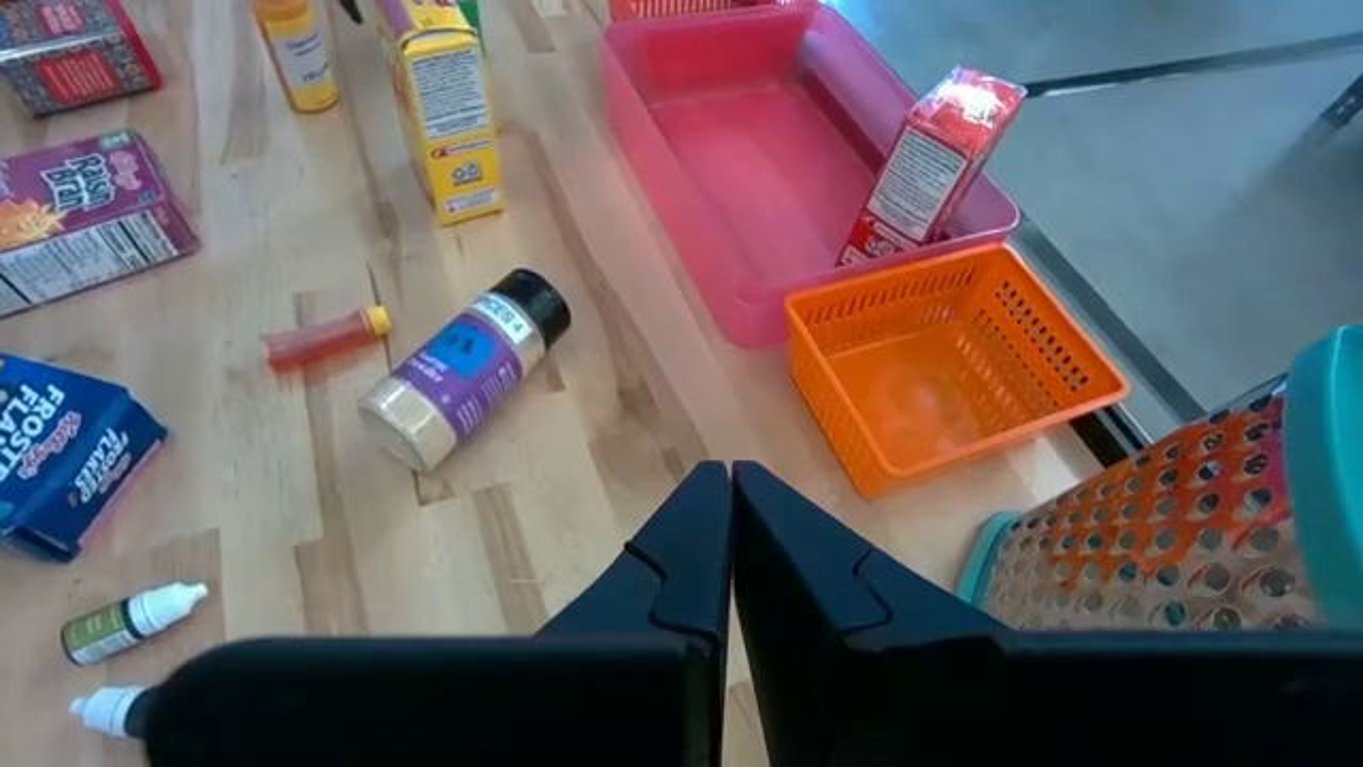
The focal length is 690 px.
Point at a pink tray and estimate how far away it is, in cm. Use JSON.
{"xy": [759, 103], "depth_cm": 55.2}
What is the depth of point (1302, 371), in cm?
19.5
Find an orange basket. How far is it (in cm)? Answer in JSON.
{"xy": [944, 358], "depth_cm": 42.4}
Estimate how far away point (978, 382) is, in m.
0.414
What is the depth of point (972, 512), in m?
0.367
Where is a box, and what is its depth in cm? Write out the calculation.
Pixel: (92, 220)
Endpoints: (55, 147), (100, 282)
Apparent span = √((100 − 55)² + (282 − 147)²) = 142 px
Physical span ≈ 8.1 cm
Distance = focal length × physical span ÷ apparent span = 690 × 8.1 ÷ 142 = 39.4 cm
